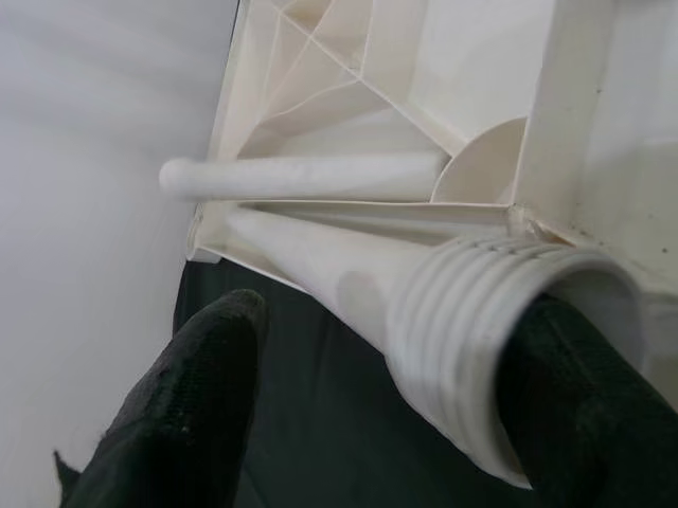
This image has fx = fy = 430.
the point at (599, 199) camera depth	126mm
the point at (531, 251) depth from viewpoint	78mm
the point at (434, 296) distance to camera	81mm
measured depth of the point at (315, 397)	297mm
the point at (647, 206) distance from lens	117mm
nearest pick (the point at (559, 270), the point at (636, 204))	the point at (559, 270)
